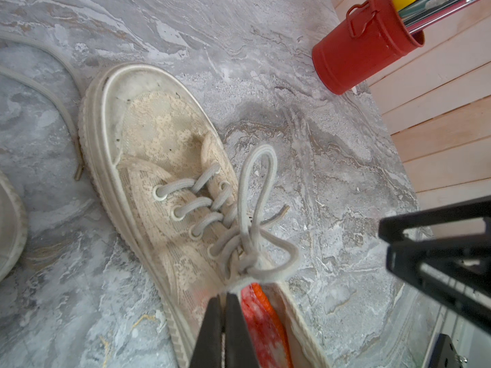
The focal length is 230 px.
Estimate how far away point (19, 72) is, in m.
0.16
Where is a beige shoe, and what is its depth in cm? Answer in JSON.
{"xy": [136, 108], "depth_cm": 15.4}
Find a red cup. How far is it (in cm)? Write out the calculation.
Pixel: (371, 40)
Opposite edges: (345, 17), (380, 69)
Size in the image = √((380 − 345)² + (69 − 17)²) = 63 px
Actual size ≈ 8.3 cm
Distance = focal length × actual size / size in the image = 230 × 8.3 / 63 = 30.3 cm
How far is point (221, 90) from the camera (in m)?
0.25
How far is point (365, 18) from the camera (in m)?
0.30
